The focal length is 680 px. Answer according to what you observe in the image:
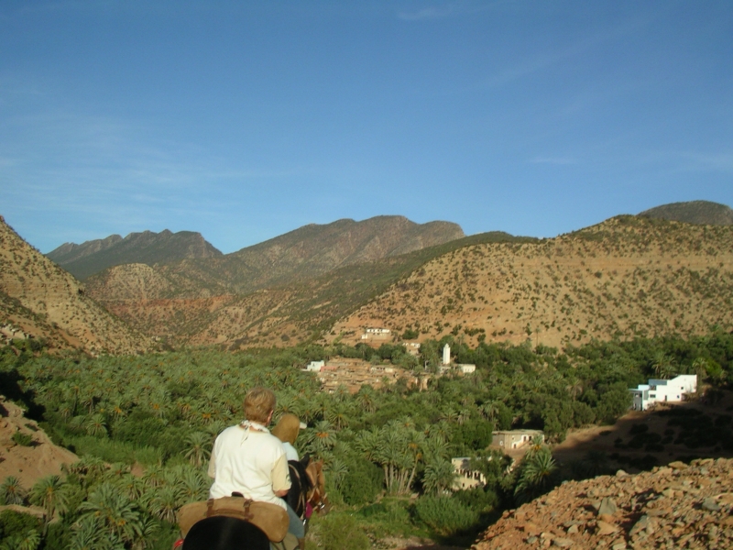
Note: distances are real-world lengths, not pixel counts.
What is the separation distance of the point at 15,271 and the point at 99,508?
198 ft

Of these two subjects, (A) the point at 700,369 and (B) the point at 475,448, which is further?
(A) the point at 700,369

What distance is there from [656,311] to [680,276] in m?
6.40

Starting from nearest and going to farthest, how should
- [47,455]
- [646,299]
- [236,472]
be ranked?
[236,472], [47,455], [646,299]

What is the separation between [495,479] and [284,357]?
3748 cm

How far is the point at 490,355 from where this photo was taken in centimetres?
6456

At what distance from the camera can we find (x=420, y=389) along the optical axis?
184 feet

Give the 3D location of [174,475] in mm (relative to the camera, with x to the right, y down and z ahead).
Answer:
(-8134, 8483, 28750)

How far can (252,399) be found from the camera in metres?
4.39

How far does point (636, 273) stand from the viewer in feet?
256

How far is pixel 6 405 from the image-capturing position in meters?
34.2

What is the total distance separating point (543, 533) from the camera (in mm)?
10234

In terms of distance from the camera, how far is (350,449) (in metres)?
37.4

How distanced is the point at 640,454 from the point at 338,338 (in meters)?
44.4

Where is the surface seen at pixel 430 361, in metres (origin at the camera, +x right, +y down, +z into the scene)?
(6.03, 8.20, 64.25)

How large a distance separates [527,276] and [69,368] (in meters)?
49.6

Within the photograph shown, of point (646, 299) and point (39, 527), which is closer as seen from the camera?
point (39, 527)

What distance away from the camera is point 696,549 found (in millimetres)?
7621

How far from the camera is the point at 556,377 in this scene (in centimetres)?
5491

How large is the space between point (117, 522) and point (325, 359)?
45607 millimetres

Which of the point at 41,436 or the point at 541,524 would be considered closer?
the point at 541,524

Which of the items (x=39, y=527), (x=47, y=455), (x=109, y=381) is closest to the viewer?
(x=39, y=527)

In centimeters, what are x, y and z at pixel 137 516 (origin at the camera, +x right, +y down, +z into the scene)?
(-828, 874, 2456)
